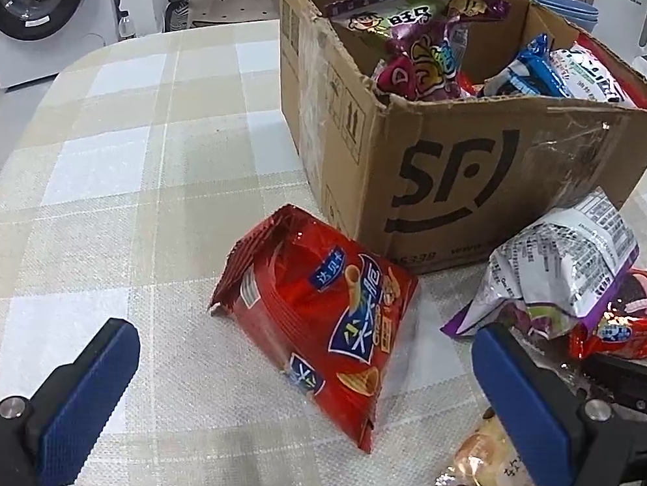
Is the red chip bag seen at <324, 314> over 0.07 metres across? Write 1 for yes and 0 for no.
1

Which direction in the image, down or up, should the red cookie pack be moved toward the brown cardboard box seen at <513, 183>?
up

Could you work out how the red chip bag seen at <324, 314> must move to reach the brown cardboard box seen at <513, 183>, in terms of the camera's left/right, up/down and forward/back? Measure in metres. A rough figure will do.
0.11 right, 0.06 up, 0.04 forward

